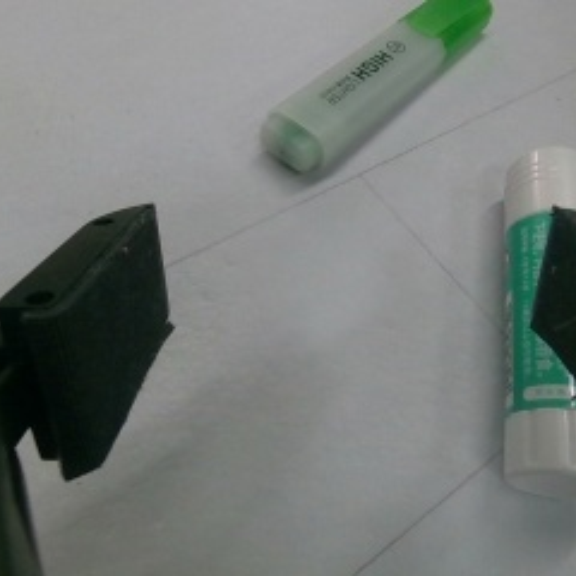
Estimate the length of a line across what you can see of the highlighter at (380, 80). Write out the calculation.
True size ≈ 2.6 cm
Edge pixels: (358, 48), (399, 107)
Apparent size = √((399 − 358)² + (107 − 48)²) = 72 px
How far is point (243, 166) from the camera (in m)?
0.171
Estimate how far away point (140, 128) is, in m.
0.175
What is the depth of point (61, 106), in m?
0.177
